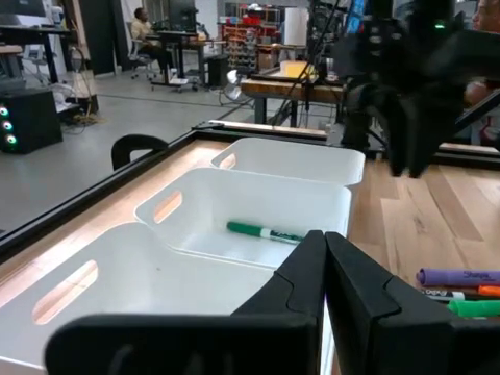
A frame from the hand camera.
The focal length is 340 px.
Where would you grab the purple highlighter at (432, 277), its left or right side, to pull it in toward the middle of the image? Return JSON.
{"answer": "left"}
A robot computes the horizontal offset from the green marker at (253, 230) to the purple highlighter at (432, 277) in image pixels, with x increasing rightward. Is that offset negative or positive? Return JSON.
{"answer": "positive"}
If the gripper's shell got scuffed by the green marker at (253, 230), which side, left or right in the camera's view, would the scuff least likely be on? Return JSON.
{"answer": "right"}
